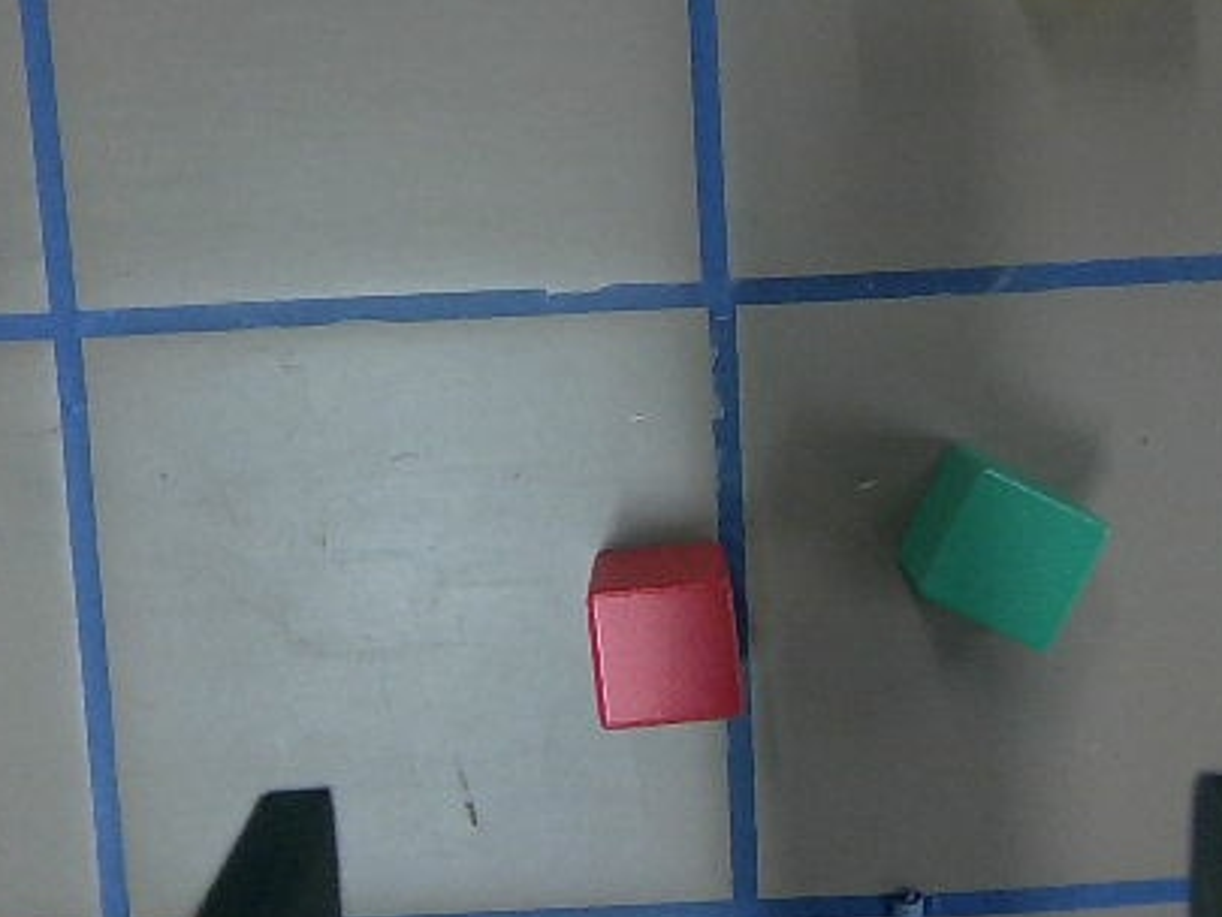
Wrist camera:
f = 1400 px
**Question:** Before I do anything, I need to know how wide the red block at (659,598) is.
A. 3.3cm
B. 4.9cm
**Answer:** B

